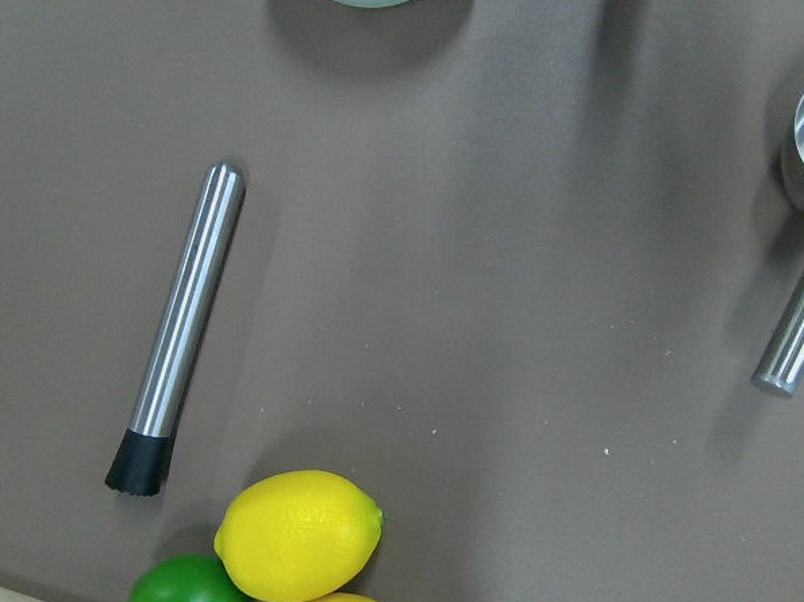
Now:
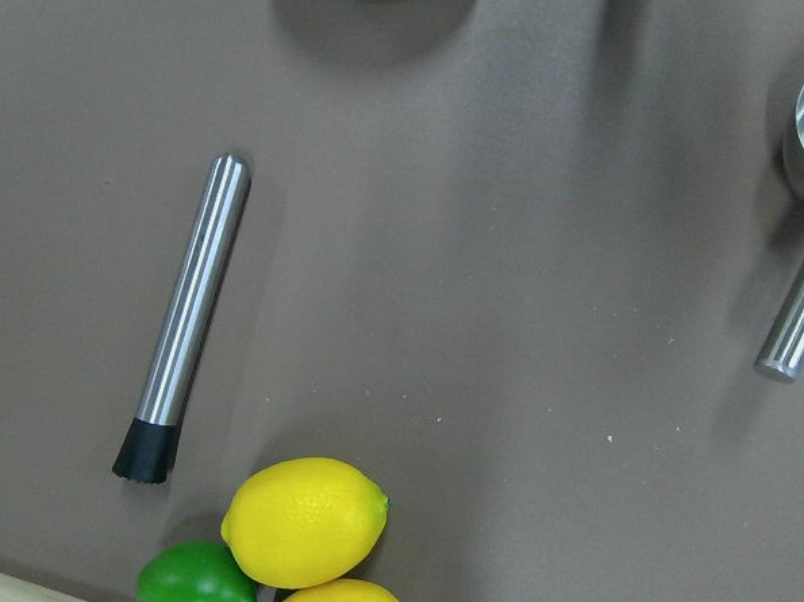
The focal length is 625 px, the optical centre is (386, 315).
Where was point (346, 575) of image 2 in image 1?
[340, 589]
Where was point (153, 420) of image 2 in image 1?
[146, 432]
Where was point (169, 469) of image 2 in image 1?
[162, 481]
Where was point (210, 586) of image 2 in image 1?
[202, 601]
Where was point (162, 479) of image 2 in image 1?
[155, 492]
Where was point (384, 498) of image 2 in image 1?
[378, 512]
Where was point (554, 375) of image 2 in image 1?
[551, 387]
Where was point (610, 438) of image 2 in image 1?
[606, 450]
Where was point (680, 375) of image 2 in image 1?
[677, 388]
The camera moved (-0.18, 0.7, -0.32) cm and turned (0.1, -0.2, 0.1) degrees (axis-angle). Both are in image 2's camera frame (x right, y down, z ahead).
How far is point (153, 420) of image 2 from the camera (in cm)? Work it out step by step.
Same point in image 1: (146, 432)
Lens distortion: small
Without the rotation = (146, 432) rotated by (-0.1, 0.2, -0.1) degrees = (149, 433)
Shift in y = 433 - 420 = 13 px
Pixels from centre = 433 - 315 = 118 px
Depth = (focal length × move down - pixels from centre × move ahead) / shift = (625 × 0.7 - 118 × (-0.32)) / 13 = (437.5 - (-37.76)) / 13 = 475.26 / 13 = 36.6 cm
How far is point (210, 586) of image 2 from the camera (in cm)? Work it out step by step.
Same point in image 1: (202, 601)
Lens distortion: small
Without the rotation = (202, 601) rotated by (-0.1, 0.2, -0.1) degrees = (205, 602)
Shift in y = 602 - 586 = 16 px
Pixels from centre = 602 - 315 = 287 px
Depth = (focal length × move down - pixels from centre × move ahead) / shift = (625 × 0.7 - 287 × (-0.32)) / 16 = (437.5 - (-91.84)) / 16 = 529.34 / 16 = 33.1 cm
